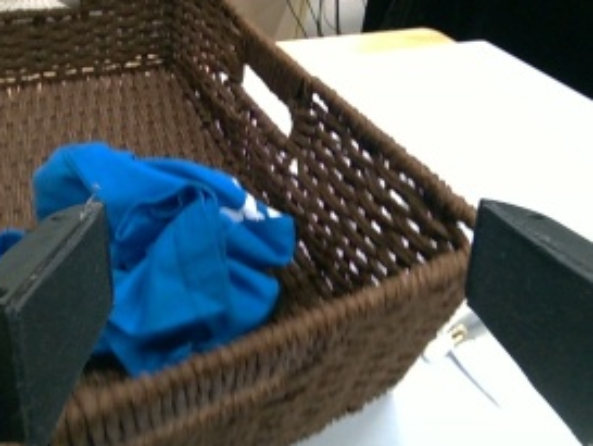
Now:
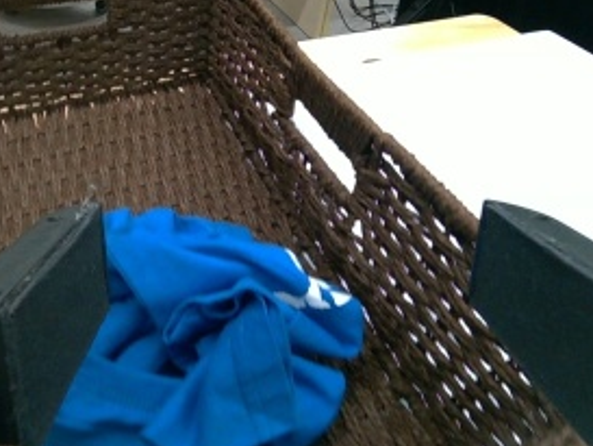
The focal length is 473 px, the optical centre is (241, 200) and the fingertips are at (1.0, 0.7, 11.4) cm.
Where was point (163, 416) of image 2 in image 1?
[116, 299]
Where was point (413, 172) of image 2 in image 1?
[334, 103]
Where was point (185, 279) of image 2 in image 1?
[137, 185]
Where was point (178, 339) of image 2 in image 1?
[129, 236]
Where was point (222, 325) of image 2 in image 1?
[167, 222]
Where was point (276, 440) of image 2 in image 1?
[212, 319]
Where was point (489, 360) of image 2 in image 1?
[393, 248]
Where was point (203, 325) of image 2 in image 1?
[151, 225]
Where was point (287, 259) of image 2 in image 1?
[228, 179]
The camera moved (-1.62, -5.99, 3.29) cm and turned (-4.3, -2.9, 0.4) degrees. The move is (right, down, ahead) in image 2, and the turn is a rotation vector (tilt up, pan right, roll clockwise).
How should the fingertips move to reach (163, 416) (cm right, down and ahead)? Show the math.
Match in image 1: (116, 299)
Lens distortion: small
Without the rotation = (116, 299) rotated by (4.3, 2.9, -0.4) degrees = (143, 262)
Shift in y = 262 - 416 = -154 px
Pixels from centre = 262 - 200 = 62 px
Depth = (focal length * move down - pixels from centre * move ahead) / shift = (473 * (-5.99) - 62 * 3.29) / (-154) = (-2833.27 - 203.98) / (-154) = -3037.25 / (-154) = 19.7 cm
Right of the camera = (x - centre x) * depth / focal length = (163 - 241) * 19.7 / 473 = -3.2 cm
Down from the camera = (y - centre y) * depth / focal length = (416 - 200) * 19.7 / 473 = 9.0 cm
Offset = (right, down, depth) - fingertips = (-3.2, 9.0, 19.7) - (1.0, 0.7, 11.4) = (-4.2, 8.3, 8.3) cm
Is that point where the fingertips would close? no
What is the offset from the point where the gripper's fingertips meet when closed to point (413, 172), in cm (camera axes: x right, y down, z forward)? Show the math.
Match in image 1: (334, 103)
Lens distortion: small
Without the rotation = (334, 103) rotated by (4.3, 2.9, -0.4) degrees = (360, 63)
Shift in y = 63 - 172 = -109 px
Pixels from centre = 63 - 200 = -137 px
Depth = (focal length * move down - pixels from centre * move ahead) / shift = (473 * (-5.99) - (-137) * 3.29) / (-109) = (-2833.27 - (-450.73)) / (-109) = -2382.54 / (-109) = 21.9 cm
Right of the camera = (x - centre x) * depth / focal length = (413 - 241) * 21.9 / 473 = 8.0 cm
Down from the camera = (y - centre y) * depth / focal length = (172 - 200) * 21.9 / 473 = -1.3 cm
Offset = (right, down, depth) - fingertips = (8.0, -1.3, 21.9) - (1.0, 0.7, 11.4) = (7.0, -2.0, 10.5) cm
Is that point where the fingertips would close? no
